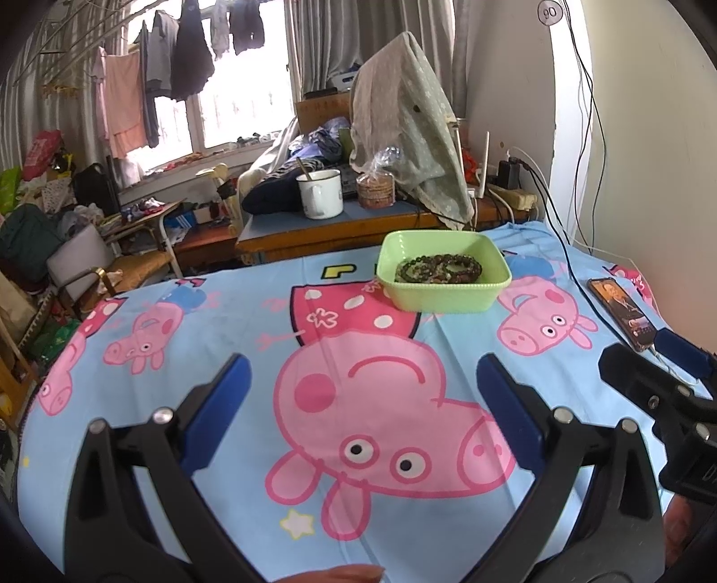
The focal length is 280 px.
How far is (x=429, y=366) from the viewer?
277 mm

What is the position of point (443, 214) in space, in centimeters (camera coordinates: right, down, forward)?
(16.6, -14.2, 54.2)

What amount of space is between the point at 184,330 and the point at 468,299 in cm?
40.0

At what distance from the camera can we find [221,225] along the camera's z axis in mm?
1662

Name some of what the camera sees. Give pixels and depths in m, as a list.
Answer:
- white mug (321, 193): 0.515 m
- light green plastic tray (448, 301): 0.327 m

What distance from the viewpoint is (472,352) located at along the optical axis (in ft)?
0.934

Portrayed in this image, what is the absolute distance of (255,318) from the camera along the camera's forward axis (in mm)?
367

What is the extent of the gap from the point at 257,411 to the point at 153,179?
81.79 inches

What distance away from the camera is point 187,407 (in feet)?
0.229

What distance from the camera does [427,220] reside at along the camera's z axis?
1.806 feet

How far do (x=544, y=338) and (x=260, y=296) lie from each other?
0.410 meters

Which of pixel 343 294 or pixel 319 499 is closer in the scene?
pixel 319 499

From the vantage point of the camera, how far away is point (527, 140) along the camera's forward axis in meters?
0.518

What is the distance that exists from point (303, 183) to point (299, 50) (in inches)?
56.72

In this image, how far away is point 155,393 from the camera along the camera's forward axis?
0.248 metres

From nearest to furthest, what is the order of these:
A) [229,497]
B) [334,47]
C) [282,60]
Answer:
1. [229,497]
2. [334,47]
3. [282,60]

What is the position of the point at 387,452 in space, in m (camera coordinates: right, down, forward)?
(0.021, 0.144, 0.203)

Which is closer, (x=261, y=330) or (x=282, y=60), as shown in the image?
(x=261, y=330)
